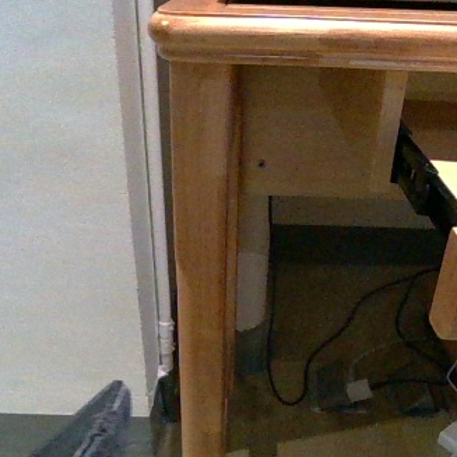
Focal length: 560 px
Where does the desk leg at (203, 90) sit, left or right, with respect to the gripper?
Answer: Left for the desk leg at (203, 90).
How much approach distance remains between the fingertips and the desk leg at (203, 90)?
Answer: 11.2 inches ahead.
